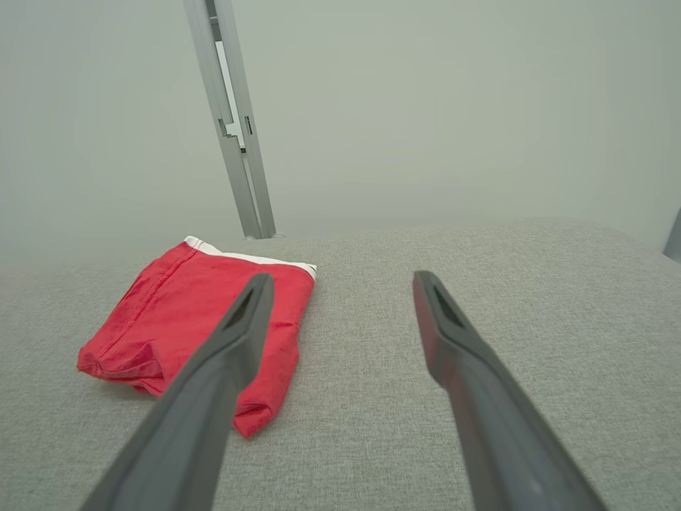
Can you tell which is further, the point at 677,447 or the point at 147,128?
the point at 147,128

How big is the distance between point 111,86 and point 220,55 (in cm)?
23.0

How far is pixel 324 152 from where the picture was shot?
72.6cm

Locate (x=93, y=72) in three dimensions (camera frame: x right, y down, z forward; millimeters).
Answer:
(-481, -357, 653)

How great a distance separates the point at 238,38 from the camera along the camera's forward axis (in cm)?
62.9

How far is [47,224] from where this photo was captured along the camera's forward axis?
0.805 metres

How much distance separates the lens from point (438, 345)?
0.084m

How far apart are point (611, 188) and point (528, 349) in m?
0.698

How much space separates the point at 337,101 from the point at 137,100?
1.310 ft

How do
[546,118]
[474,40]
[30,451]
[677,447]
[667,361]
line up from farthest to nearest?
[546,118] > [474,40] > [667,361] > [30,451] > [677,447]

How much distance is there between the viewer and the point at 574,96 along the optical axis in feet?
2.214

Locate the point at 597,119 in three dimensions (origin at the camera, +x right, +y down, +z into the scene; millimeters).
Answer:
(510, -270, 695)

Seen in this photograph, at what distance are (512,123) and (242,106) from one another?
0.535m

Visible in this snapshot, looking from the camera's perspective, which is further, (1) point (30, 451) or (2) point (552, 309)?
(2) point (552, 309)

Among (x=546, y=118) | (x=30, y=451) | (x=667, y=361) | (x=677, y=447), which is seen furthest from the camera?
(x=546, y=118)

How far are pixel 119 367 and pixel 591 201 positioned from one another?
0.911 metres

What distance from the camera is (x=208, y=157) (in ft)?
2.402

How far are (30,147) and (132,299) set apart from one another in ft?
2.382

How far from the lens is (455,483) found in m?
0.192

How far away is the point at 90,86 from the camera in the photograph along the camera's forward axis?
26.13 inches

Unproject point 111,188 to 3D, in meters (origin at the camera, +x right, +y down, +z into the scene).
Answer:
(-0.514, -0.150, 0.763)

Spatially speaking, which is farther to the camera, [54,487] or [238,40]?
[238,40]

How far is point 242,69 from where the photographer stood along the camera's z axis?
0.654 m
